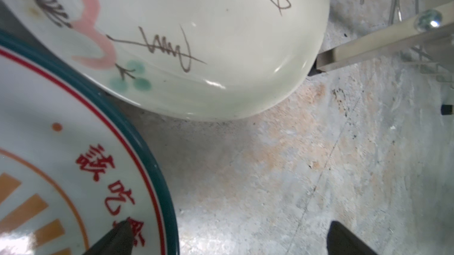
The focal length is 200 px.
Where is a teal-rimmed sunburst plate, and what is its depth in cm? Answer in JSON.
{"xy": [25, 163], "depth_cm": 8.2}
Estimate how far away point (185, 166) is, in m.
0.124
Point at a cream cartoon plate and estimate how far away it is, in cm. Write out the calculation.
Pixel: (195, 23)
Edge pixels: (23, 25), (326, 25)
Size in the image = 326 - 23 = 303 px
Physical size ≈ 17.1 cm
Distance from the camera = focal length * physical size / size in the image = 200 * 17.1 / 303 = 11.3 cm
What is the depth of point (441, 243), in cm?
31.6
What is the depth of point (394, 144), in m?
0.247
